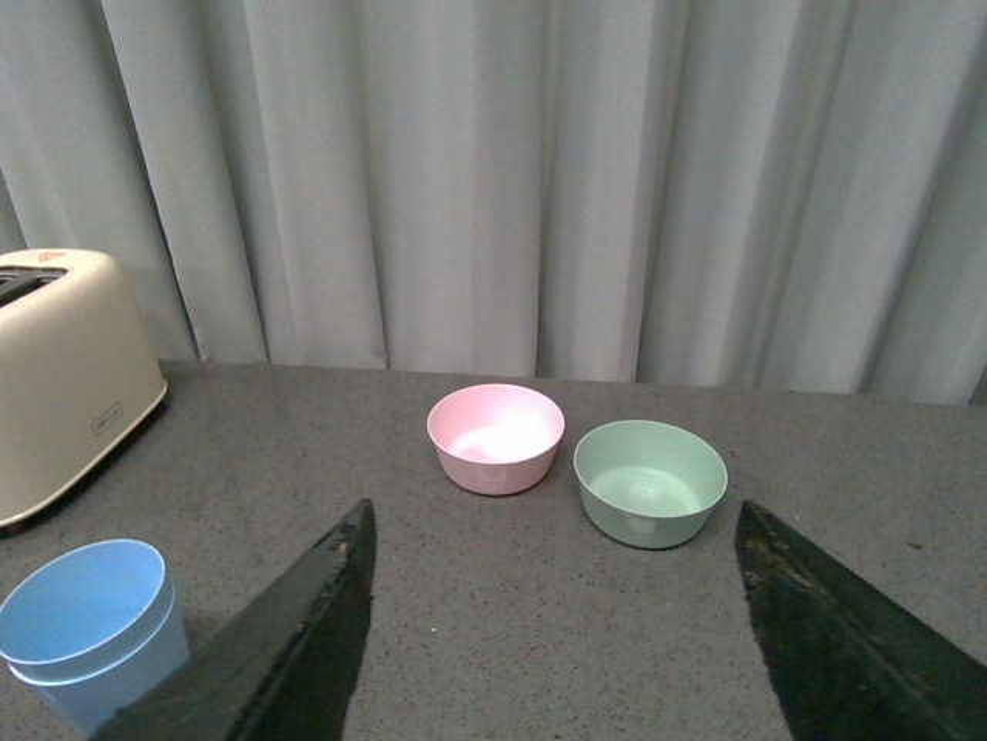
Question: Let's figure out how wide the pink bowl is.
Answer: 112 millimeters

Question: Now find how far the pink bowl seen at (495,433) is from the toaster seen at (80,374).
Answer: 364 millimeters

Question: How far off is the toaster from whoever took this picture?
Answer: 519 millimeters

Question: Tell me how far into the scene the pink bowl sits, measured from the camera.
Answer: 587 millimeters

